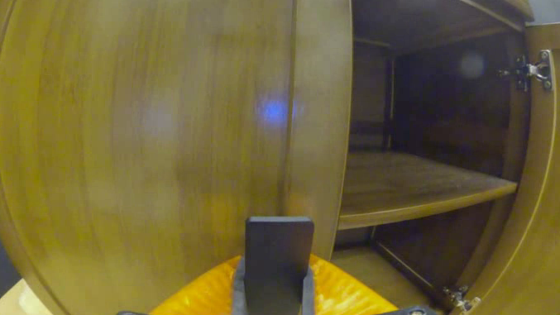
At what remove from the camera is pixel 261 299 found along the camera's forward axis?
118mm

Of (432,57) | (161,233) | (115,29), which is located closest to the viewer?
(115,29)

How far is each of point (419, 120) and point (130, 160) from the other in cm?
49.0

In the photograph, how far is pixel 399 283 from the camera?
1.459 feet

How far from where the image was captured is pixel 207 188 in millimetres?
150

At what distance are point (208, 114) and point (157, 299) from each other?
16.9cm

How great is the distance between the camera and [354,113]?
0.55 metres

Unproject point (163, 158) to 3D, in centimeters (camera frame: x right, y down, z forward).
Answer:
(-6.7, 0.2, 14.2)

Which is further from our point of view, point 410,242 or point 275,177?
point 410,242

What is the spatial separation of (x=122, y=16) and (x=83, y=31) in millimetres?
30

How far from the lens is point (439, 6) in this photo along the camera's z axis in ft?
0.69

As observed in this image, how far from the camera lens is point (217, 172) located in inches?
5.85

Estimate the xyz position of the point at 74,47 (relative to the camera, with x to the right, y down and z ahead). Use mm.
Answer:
(-130, -74, 116)

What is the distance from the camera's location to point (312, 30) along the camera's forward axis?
5.32 inches

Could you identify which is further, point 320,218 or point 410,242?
point 410,242

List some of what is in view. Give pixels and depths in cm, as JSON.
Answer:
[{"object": "inner shelf", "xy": [413, 195], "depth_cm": 23.3}]

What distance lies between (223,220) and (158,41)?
0.13m

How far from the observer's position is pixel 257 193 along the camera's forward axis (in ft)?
0.51
